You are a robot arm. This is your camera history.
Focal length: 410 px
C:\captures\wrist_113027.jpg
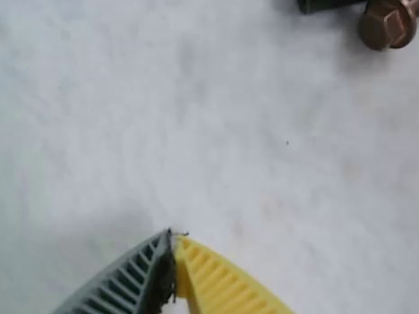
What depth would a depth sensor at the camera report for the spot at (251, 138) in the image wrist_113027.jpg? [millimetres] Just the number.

135

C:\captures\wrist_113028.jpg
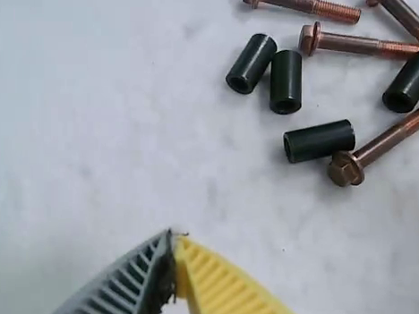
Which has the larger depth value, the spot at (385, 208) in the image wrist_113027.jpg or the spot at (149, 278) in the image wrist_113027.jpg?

spot at (385, 208) in the image wrist_113027.jpg

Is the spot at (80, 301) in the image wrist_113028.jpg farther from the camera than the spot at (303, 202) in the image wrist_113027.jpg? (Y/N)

N

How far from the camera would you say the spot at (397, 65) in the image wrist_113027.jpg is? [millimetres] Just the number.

139

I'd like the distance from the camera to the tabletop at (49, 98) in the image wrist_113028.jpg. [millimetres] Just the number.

231

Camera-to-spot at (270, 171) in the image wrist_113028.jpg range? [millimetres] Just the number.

208

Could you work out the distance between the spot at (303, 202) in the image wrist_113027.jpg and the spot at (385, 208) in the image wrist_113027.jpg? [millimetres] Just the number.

26

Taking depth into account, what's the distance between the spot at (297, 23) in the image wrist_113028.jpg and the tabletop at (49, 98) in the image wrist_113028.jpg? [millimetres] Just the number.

150

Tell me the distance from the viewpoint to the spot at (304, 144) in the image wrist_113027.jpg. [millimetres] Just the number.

135

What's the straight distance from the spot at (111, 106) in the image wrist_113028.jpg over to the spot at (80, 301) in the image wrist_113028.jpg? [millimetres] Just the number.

149

